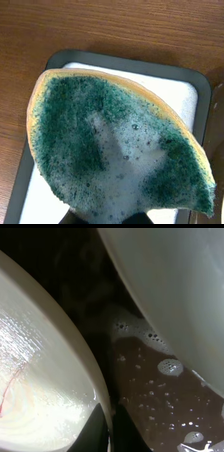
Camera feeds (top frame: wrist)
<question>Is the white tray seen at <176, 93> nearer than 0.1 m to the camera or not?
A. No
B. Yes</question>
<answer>A. No</answer>
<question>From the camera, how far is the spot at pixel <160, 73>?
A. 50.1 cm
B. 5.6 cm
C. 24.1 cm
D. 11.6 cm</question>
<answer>C. 24.1 cm</answer>
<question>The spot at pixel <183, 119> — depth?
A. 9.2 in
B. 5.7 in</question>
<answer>A. 9.2 in</answer>
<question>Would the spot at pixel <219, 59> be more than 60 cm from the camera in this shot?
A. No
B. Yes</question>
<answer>A. No</answer>
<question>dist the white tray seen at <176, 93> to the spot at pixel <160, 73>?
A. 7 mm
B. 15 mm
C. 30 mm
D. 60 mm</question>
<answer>C. 30 mm</answer>
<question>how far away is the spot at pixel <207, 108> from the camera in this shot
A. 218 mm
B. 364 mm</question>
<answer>A. 218 mm</answer>
